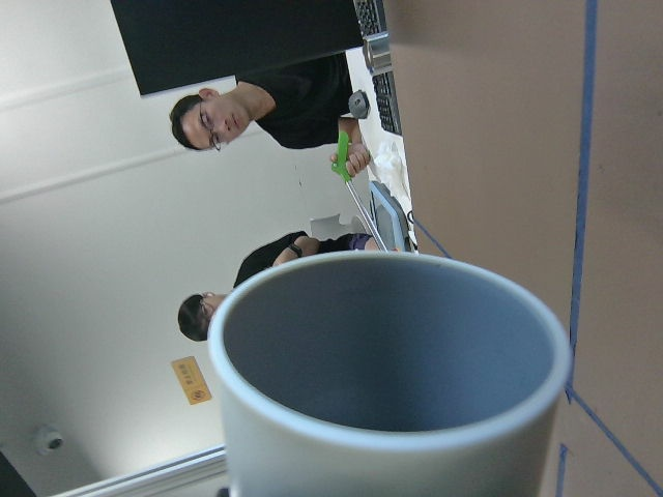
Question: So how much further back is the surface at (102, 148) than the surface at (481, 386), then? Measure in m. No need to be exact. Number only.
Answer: 2.35

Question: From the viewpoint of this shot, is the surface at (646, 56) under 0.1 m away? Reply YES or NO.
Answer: NO

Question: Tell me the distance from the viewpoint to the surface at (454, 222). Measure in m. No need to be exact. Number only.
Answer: 0.64

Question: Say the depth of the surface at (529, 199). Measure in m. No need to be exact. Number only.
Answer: 0.44

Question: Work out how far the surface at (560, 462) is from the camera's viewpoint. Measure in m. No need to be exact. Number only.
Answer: 0.54

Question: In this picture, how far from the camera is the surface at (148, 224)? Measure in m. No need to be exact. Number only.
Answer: 2.68

